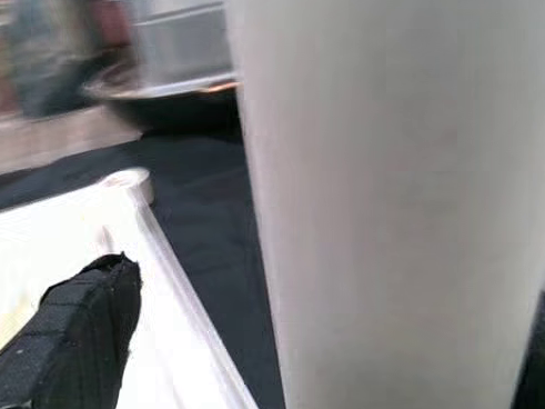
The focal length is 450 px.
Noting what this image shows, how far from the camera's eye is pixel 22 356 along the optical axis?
0.205 ft

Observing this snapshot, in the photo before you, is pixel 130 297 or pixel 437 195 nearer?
pixel 437 195

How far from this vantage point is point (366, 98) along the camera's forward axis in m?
0.042

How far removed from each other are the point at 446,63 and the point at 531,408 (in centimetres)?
5.8

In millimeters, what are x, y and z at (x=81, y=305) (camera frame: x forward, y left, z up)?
(73, 32, -17)

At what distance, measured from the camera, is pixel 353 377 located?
0.204 feet

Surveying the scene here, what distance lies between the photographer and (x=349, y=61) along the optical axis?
1.63 inches

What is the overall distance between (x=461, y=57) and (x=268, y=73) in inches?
0.81

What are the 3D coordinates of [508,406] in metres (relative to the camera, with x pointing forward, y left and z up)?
(0.069, -0.036, -0.031)

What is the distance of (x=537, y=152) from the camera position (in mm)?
42

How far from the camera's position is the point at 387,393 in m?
0.061

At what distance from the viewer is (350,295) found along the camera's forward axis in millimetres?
56

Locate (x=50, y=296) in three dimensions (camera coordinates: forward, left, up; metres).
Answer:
(0.079, 0.041, -0.017)

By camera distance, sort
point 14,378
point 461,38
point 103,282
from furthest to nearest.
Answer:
point 103,282 > point 14,378 > point 461,38

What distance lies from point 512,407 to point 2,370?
0.077 meters

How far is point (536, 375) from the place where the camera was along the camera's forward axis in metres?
0.068

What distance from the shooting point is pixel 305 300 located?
6.1 cm

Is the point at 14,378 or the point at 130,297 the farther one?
the point at 130,297

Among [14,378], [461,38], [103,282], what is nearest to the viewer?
[461,38]

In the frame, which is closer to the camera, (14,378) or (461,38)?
(461,38)
